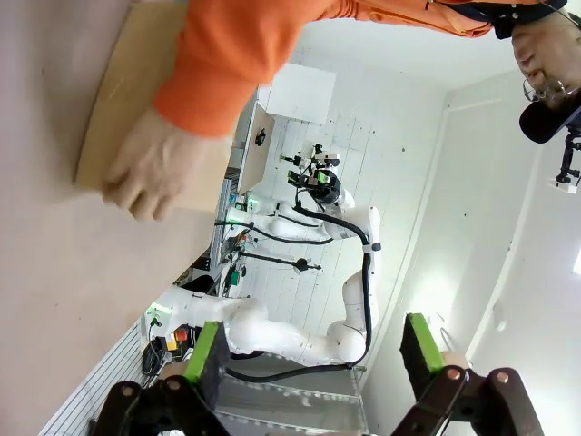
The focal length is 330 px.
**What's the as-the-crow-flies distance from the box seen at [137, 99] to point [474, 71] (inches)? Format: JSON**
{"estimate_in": 102.7}

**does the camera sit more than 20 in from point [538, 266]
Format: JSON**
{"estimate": true}

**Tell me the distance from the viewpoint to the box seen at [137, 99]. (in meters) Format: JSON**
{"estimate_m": 0.325}

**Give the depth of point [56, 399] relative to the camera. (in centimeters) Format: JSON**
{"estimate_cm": 32.7}

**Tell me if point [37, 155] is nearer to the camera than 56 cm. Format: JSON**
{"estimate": true}

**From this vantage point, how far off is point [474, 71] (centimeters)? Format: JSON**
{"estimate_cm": 209.7}

